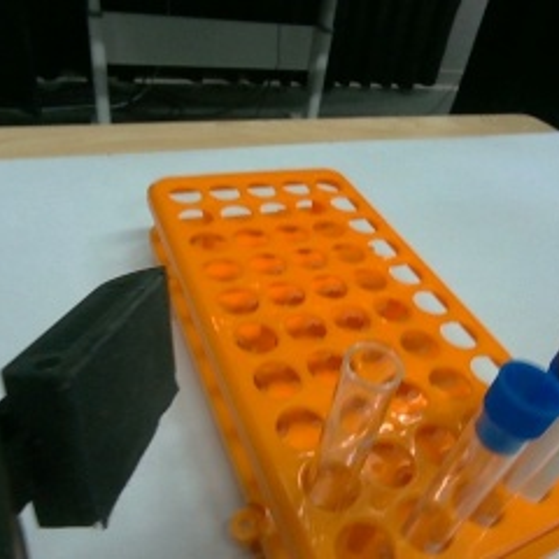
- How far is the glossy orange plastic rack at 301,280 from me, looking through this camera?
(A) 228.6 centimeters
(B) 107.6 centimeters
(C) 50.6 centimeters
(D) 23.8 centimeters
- D
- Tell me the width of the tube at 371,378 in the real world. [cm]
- 1.3 centimeters
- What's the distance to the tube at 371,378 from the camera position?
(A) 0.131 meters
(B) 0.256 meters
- A
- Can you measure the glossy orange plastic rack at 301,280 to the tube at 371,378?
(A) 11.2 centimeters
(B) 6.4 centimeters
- A
